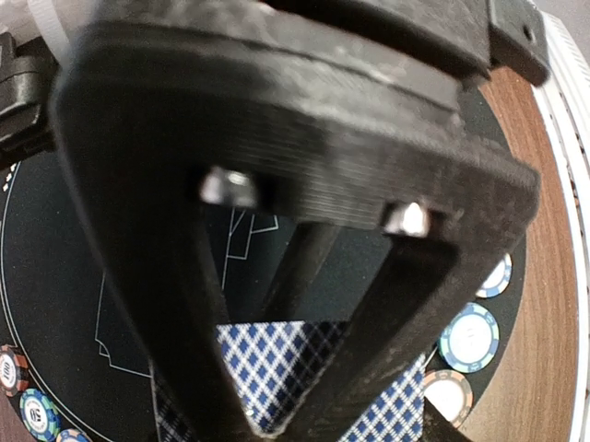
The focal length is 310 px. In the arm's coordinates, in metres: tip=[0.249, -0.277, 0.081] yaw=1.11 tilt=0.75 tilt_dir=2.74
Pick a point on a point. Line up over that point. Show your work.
Point: pixel (268, 429)
Spot straight below the gripper: (306, 391)
Gap right in the image: about -0.006 m
Gap up in the image: about -0.002 m
Image right, in the arm's axes = (cos(yaw), sin(yaw)) = (cos(1.11), sin(1.11)) = (0.445, 0.896)
Image up, in the arm's axes = (-sin(yaw), cos(yaw)) = (-0.896, 0.445)
Move = gap right * image right + gap up * image up = -0.006 * (0.445, 0.896) + (-0.002) * (-0.896, 0.445) = (-0.001, -0.006) m
Goal = tip + move = (0.249, -0.277) + (-0.001, -0.006) = (0.248, -0.283) m
Distance to move = sqrt((-0.001)^2 + (-0.006)^2) = 0.006 m
Lined up before the move (within 0.02 m)? 0.006 < 0.02, so yes
